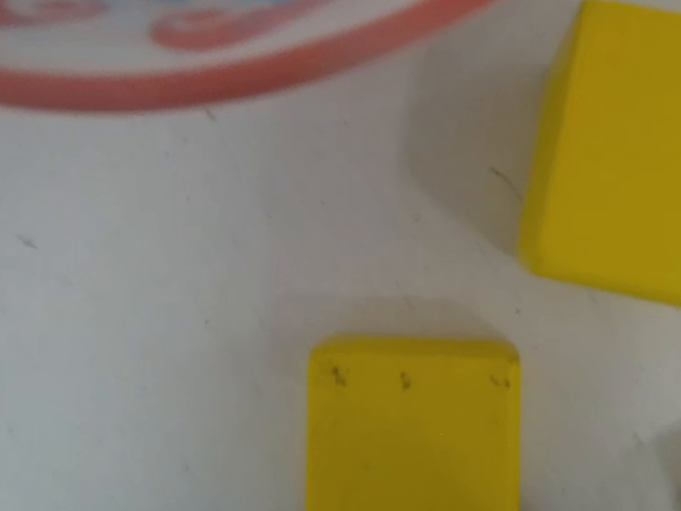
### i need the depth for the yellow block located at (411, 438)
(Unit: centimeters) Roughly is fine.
The camera is 9cm from the yellow block located at (411, 438).

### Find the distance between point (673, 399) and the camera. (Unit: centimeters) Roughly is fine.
It's 10cm away.

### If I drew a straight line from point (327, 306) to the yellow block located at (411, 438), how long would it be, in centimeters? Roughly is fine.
~3cm

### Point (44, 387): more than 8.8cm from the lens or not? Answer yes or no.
yes

